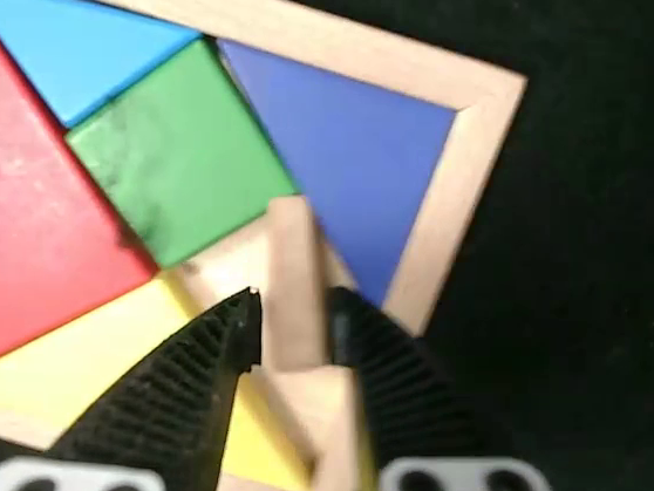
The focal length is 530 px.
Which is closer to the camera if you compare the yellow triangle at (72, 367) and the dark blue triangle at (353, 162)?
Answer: The dark blue triangle
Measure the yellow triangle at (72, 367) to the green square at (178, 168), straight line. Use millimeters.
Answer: 61 mm
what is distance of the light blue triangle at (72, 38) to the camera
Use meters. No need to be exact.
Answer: 0.11 m
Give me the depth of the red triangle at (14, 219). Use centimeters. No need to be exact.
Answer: 12 cm
